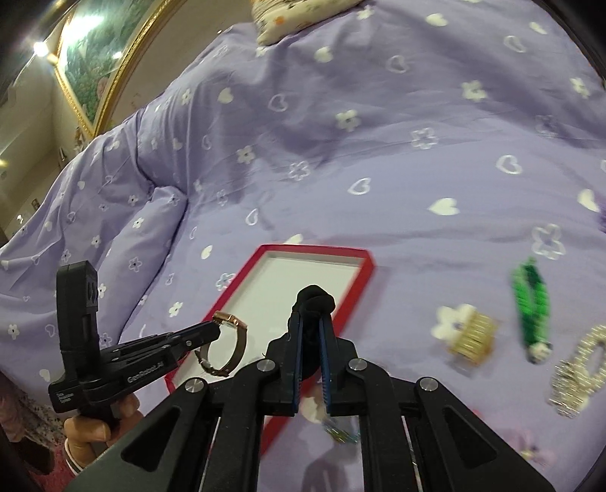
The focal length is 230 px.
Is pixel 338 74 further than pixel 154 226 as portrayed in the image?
No

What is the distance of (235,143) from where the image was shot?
466mm

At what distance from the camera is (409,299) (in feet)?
0.701

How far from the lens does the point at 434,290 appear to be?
0.665ft

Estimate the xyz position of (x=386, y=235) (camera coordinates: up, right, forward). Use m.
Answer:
(0.030, 0.098, 0.278)

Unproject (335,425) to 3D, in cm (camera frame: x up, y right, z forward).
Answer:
(-14.2, 2.3, 16.3)

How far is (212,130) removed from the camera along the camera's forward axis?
0.464 metres

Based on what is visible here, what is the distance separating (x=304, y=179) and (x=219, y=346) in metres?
0.330

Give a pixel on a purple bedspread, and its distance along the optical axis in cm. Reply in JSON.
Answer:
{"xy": [379, 151], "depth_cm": 35.8}

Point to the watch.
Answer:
(231,343)

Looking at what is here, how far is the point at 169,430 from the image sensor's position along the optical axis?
0.046 meters

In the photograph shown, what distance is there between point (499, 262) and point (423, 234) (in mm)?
97

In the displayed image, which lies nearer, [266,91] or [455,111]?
[455,111]

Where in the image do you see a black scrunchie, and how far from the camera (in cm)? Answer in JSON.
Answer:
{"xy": [314, 297], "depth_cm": 12.9}

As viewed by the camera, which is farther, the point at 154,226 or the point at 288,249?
the point at 154,226

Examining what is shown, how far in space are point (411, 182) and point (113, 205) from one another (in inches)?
37.91

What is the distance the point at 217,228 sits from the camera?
54.1cm

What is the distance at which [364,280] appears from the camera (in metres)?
0.250

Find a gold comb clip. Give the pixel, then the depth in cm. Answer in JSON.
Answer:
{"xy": [474, 337], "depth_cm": 13.3}

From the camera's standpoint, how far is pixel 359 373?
7.1 centimetres

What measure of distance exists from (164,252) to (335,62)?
2.263ft
